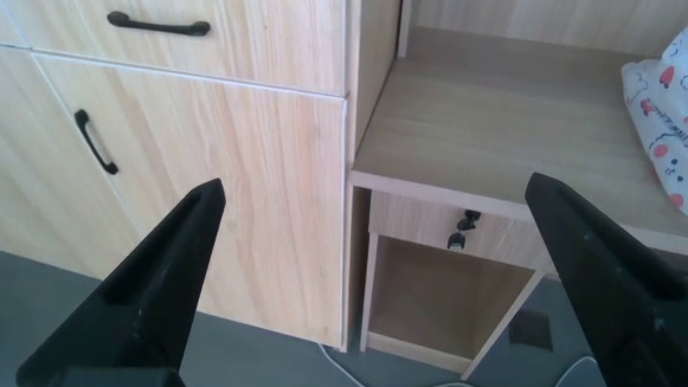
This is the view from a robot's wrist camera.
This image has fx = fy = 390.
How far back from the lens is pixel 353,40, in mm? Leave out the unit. 391
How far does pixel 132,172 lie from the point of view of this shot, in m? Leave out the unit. 0.609
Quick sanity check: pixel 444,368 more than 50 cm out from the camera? Yes
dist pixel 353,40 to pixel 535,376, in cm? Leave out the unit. 94.3
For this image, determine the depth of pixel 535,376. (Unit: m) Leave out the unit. 0.938
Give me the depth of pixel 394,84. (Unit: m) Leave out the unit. 0.623
